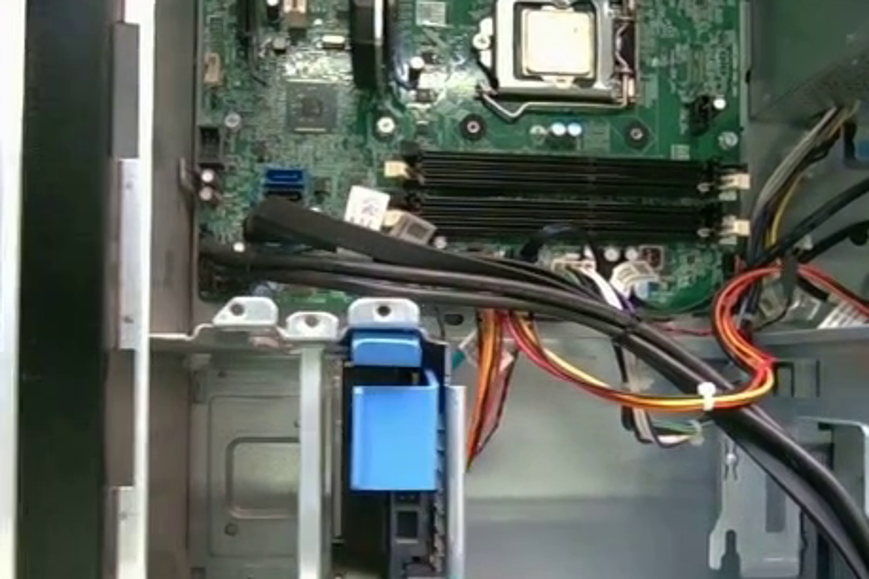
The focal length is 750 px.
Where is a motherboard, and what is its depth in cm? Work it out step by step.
Pixel: (462, 72)
Endpoints: (199, 103), (741, 103)
Apparent size = 741 − 199 = 542 px
Physical size ≈ 24.6 cm
Distance = focal length × physical size ÷ apparent size = 750 × 24.6 ÷ 542 = 34.0 cm
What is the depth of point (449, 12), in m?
0.335
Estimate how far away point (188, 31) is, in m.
0.311
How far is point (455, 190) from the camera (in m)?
0.329
